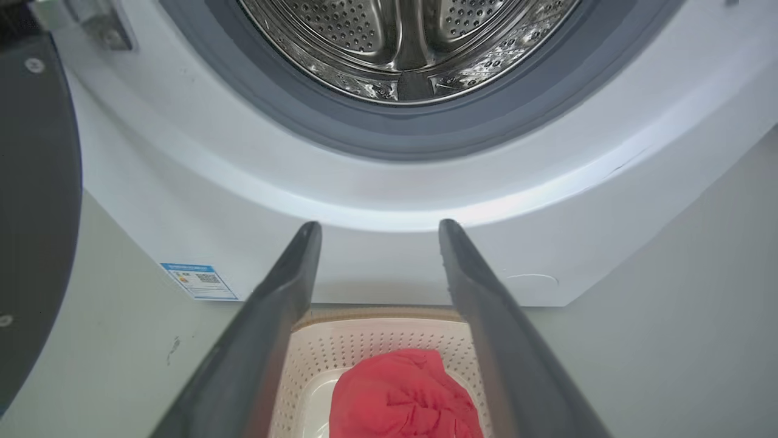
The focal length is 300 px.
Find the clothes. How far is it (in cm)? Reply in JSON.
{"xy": [405, 398], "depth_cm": 31.3}
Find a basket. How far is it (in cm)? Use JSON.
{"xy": [389, 338], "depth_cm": 37.9}
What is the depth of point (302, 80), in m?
0.281
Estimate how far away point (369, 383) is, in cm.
33.2
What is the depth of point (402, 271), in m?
0.389
